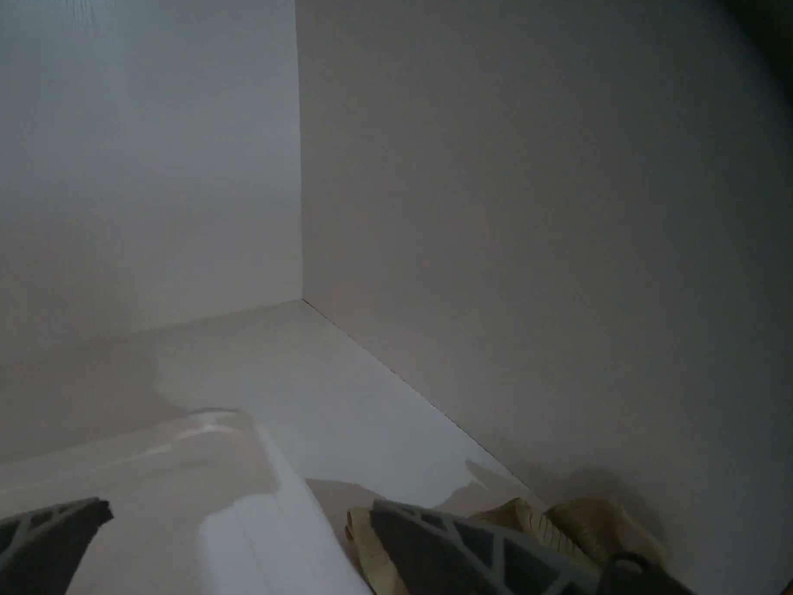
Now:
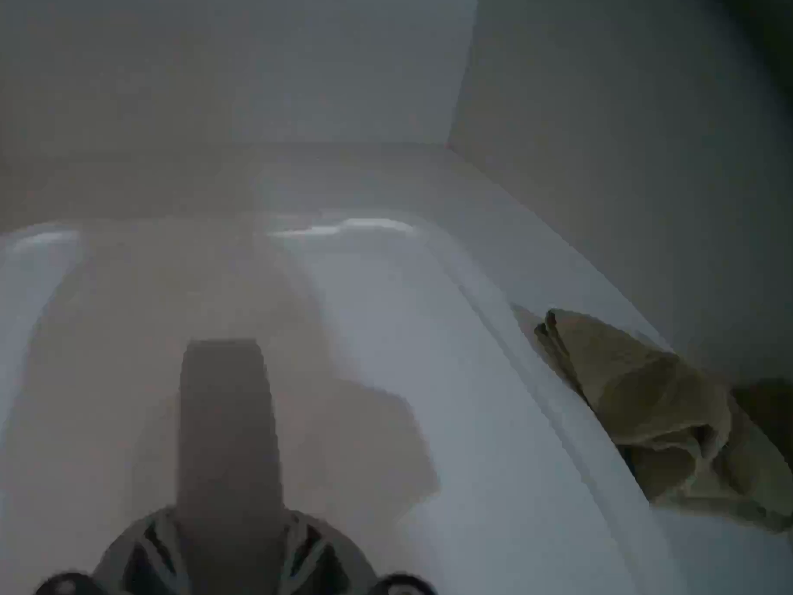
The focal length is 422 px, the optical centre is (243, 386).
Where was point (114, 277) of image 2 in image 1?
out of view
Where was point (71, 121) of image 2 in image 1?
out of view
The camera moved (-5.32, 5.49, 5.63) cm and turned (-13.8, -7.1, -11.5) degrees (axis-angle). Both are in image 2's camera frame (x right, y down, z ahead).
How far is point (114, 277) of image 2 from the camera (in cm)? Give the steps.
In image 1: out of view, so can't triangulate
Estimated depth ≈ 23.2 cm
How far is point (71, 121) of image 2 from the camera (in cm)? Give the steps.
In image 1: out of view, so can't triangulate
Estimated depth ≈ 39.4 cm
